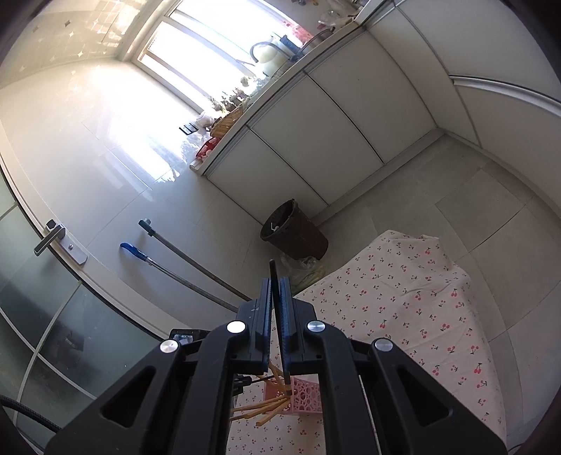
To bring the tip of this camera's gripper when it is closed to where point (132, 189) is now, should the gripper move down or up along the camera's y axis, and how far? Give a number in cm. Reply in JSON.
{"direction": "up", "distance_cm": 22.4}

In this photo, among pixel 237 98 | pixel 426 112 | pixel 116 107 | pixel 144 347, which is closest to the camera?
pixel 144 347

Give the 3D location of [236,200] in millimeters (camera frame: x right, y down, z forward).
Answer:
(-240, -193, 1284)

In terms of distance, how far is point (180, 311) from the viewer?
0.688 metres

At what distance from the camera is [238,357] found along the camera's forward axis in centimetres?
6.8

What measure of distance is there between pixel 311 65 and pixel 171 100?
49.50 inches

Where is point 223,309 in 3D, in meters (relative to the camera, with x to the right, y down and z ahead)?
(-0.218, 0.321, 0.830)

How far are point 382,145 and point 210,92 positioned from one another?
1408mm

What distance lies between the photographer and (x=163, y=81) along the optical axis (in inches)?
54.44

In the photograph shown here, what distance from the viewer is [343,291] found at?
1.655ft

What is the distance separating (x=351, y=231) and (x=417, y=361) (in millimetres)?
854

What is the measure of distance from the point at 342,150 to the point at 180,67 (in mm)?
1584

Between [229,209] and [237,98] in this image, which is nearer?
[229,209]

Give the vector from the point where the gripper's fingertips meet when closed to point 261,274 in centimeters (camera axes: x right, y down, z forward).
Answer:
(-7.9, 18.9, 98.7)

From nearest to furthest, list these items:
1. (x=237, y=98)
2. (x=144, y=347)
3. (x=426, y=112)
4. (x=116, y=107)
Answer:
(x=144, y=347) < (x=426, y=112) < (x=116, y=107) < (x=237, y=98)

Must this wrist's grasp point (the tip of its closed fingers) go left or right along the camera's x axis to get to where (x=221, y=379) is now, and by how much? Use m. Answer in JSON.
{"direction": "left", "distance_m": 0.018}

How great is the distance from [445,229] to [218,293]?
0.935m

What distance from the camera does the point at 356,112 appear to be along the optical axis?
0.885 meters

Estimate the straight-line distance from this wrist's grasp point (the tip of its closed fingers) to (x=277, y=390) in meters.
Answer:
0.354

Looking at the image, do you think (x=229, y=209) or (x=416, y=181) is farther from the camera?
(x=229, y=209)

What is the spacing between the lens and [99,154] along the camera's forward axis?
707mm

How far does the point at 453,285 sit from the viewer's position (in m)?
0.291

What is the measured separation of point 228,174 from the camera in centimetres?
118.8

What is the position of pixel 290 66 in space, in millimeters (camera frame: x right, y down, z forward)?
(85, -1048, 1070)

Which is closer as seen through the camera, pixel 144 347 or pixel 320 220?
pixel 144 347

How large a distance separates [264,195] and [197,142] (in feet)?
2.144

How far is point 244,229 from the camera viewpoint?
4.031 ft
